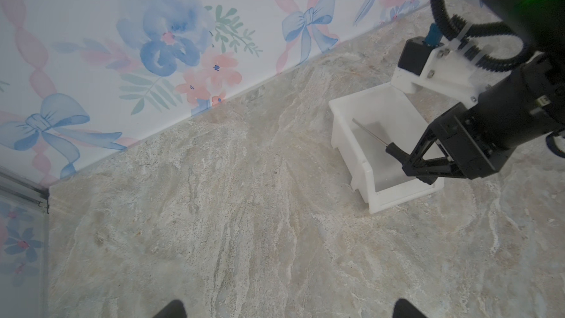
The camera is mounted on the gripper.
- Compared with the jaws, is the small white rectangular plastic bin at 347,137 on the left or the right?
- Right, that's it.
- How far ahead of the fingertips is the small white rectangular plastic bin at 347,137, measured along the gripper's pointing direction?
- Roughly 25.6 centimeters ahead of the tips.
